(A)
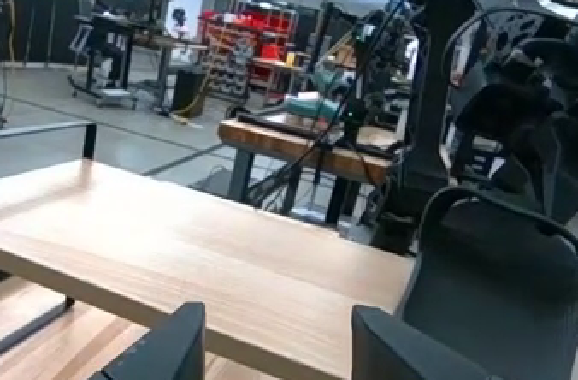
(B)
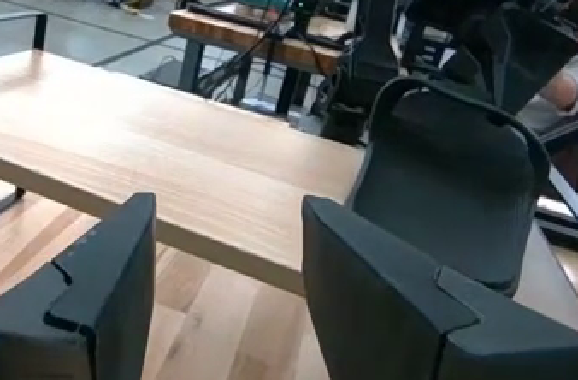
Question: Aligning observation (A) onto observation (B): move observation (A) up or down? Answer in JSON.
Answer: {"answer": "up"}

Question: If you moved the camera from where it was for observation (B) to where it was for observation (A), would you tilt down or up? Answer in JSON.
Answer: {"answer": "up"}

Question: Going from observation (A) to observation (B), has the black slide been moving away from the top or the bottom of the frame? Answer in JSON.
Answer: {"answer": "the bottom"}

